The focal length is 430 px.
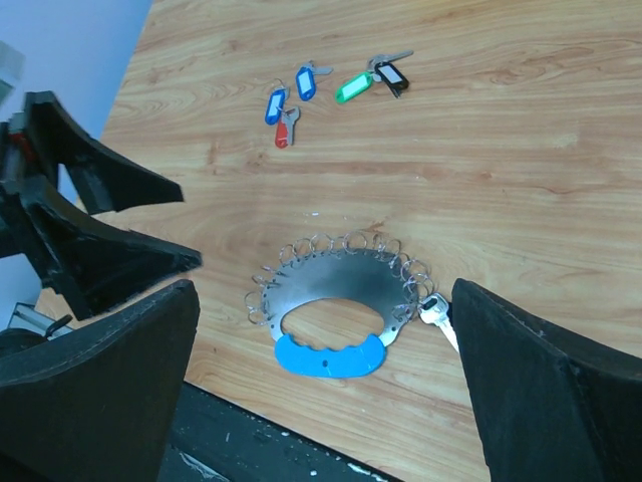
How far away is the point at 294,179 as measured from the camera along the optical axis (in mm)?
493

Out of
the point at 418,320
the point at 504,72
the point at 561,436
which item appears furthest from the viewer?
the point at 504,72

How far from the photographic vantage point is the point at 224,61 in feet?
2.096

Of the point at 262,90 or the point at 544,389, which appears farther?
the point at 262,90

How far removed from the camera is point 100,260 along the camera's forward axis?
0.883 feet

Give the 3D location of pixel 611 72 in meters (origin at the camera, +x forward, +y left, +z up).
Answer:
(0.342, -0.236, 0.136)

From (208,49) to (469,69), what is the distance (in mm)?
434

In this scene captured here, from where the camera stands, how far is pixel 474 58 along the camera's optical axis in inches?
16.28

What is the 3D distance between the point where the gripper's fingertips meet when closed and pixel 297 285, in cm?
29.7

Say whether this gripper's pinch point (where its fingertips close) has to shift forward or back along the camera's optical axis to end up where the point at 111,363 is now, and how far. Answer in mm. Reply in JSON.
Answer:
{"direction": "back", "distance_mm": 58}

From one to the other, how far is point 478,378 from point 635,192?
276 mm

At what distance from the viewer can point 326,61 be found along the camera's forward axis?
1.712 ft

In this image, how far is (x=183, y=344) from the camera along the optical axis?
13.5 centimetres

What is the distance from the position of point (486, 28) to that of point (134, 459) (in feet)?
1.500

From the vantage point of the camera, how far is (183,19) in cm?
74.5

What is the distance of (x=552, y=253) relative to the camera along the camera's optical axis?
327 millimetres

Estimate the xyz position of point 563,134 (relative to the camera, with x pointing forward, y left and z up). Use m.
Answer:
(0.349, -0.199, 0.088)

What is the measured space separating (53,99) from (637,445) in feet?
1.156

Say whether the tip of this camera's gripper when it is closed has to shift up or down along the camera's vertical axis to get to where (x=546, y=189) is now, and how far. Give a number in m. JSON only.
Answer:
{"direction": "up", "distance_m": 0.059}

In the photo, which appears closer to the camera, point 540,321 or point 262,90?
point 540,321

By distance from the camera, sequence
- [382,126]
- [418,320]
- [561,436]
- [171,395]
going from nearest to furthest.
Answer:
[561,436]
[171,395]
[418,320]
[382,126]

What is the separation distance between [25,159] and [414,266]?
30.2cm

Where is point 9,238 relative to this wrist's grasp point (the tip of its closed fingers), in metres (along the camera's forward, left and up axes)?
(0.115, 0.187, 0.019)

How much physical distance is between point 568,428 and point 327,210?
15.21 inches

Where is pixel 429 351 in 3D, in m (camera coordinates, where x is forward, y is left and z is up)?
(0.354, -0.090, -0.091)

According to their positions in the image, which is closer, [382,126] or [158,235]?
[382,126]

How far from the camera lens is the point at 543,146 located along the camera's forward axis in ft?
1.162
